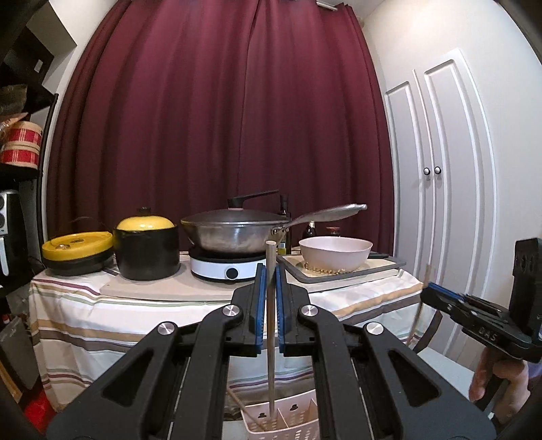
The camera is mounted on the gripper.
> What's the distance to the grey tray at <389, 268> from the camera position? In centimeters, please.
around 59.5 cm
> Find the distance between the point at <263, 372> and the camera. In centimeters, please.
around 39.5 cm
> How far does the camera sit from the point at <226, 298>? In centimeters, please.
around 45.5 cm
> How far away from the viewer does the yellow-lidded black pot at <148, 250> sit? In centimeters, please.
around 48.6 cm
